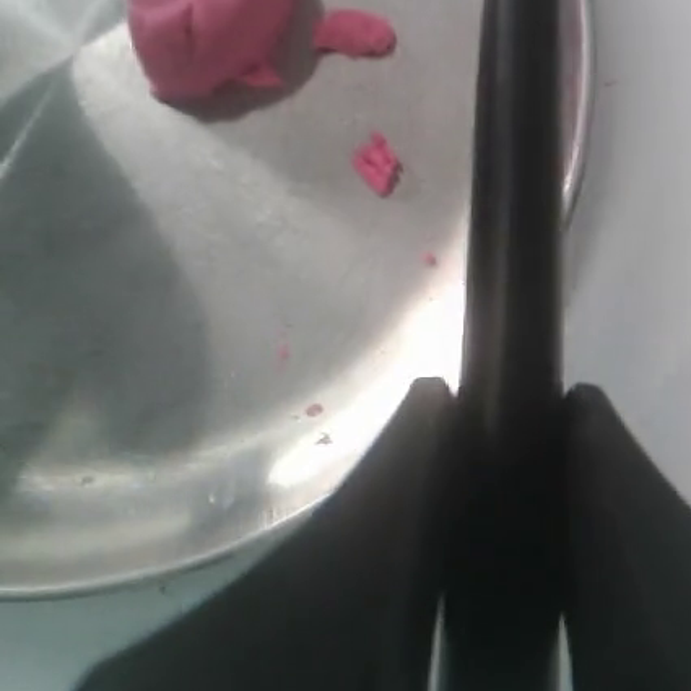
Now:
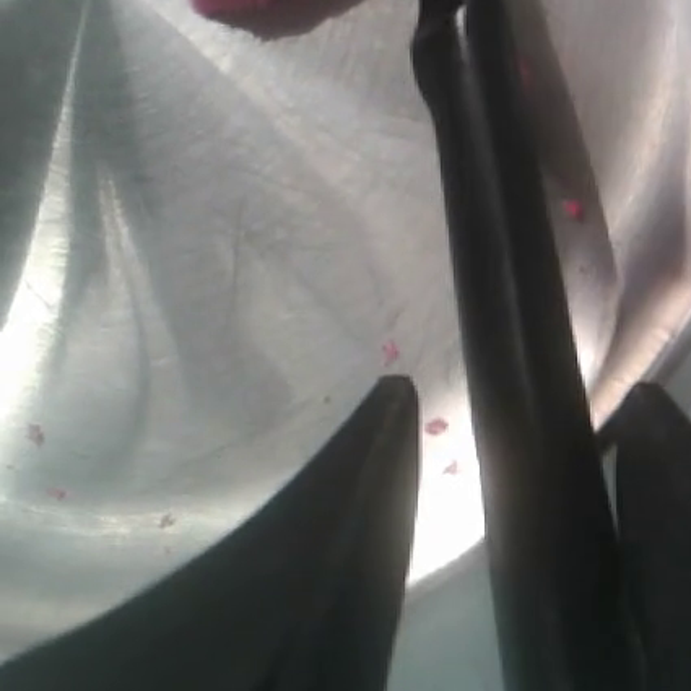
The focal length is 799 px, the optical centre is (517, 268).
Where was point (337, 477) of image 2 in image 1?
on the gripper
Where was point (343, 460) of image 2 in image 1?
on the gripper
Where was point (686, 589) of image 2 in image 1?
on the gripper
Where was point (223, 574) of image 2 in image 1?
on the gripper
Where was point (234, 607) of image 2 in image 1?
on the gripper
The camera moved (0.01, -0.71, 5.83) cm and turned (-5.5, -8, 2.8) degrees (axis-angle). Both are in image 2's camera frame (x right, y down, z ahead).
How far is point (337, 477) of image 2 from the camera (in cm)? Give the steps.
Same point in image 1: it moves with the camera, so can't triangulate
Estimated depth ≈ 9.3 cm
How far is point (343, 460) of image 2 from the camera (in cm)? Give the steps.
Same point in image 1: it moves with the camera, so can't triangulate
Estimated depth ≈ 9.6 cm
